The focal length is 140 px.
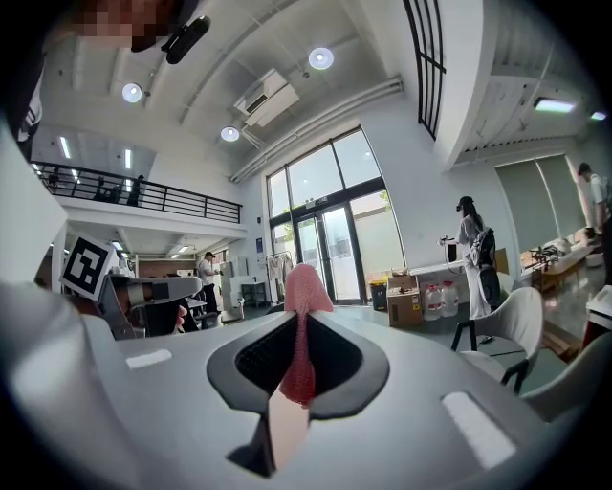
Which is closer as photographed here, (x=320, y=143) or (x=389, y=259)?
(x=389, y=259)

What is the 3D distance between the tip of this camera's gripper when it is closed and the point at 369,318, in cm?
265.4

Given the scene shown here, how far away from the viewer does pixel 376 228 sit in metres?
2.794

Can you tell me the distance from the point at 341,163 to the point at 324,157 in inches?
22.91

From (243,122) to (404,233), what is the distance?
206.19 inches

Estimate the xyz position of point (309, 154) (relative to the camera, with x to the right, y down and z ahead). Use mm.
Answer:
(178, -2523, 3848)

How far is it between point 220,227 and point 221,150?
9.793ft

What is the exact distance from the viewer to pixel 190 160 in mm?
3577

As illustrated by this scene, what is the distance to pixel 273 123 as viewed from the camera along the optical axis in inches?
148.32

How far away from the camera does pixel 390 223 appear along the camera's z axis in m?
2.636

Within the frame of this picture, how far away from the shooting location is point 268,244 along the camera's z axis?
4.244 meters

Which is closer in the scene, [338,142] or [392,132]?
[392,132]

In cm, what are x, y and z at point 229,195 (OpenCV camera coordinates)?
(-256.2, -160.4, 465.6)

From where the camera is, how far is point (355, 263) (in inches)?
116.80

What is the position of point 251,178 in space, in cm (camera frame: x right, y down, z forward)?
(-186.9, -226.0, 481.1)

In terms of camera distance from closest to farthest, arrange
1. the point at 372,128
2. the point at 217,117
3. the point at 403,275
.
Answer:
the point at 403,275 → the point at 372,128 → the point at 217,117

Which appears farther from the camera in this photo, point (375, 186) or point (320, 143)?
point (320, 143)

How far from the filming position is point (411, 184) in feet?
7.235

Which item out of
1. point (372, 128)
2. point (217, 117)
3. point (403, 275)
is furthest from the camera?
point (217, 117)

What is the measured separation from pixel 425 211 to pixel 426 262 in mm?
880

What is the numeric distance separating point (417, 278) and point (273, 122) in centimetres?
533.3

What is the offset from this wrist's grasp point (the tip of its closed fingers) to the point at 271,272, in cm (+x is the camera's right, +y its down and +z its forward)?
(-87.5, 79.1, 378.5)

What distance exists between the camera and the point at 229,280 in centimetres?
412.6

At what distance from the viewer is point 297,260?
3.775 meters

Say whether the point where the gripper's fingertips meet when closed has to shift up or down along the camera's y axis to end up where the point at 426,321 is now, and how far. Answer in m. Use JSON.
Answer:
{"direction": "down", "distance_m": 1.049}

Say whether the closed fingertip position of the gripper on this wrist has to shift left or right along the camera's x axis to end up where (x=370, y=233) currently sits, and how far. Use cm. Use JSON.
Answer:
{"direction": "right", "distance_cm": 140.6}

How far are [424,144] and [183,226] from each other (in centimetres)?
579.5
